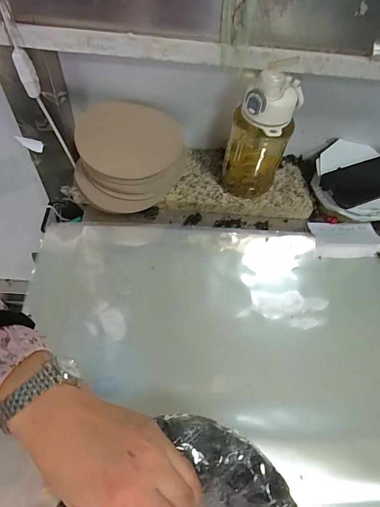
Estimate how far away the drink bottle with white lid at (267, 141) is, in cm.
49.7
